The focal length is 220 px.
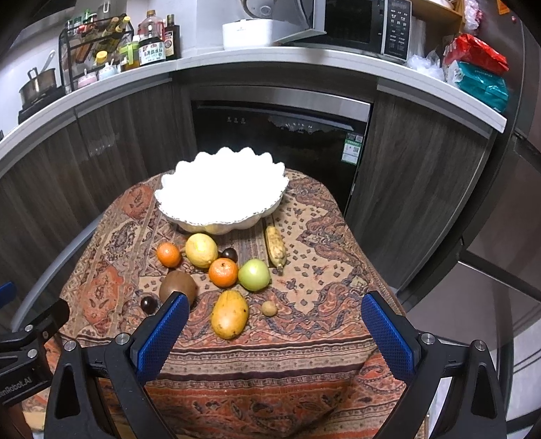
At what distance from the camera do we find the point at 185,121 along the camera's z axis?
71.6cm

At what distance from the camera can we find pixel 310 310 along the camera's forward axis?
0.977 ft

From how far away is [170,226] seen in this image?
1.423 ft

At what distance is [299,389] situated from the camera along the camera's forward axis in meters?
0.21

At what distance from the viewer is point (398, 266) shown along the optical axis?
677mm

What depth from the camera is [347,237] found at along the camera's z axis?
42.4 centimetres

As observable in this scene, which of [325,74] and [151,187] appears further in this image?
[151,187]

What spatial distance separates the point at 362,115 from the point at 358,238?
1.350ft

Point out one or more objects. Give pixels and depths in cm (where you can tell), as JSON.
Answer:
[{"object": "patterned cloth", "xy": [324, 269], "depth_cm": 35.3}, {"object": "rice cooker", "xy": [250, 31]}, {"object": "mango", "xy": [229, 314], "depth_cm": 26.1}, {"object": "dishwasher", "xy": [279, 137], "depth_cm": 60.9}, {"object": "banana", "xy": [275, 246], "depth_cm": 36.3}, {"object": "microwave", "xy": [359, 21]}]

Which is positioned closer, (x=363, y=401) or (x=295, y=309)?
(x=363, y=401)

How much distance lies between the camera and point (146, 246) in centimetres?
38.6

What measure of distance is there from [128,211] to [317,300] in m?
0.49

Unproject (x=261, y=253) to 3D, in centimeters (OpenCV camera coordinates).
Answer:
(-1.5, 6.0, 38.3)

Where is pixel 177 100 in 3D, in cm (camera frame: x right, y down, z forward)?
(-33.9, -44.2, 65.4)

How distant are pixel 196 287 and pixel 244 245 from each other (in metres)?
0.12

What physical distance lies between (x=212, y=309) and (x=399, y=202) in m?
0.55

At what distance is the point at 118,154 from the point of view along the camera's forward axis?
52.9 centimetres

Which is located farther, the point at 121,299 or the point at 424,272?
the point at 424,272
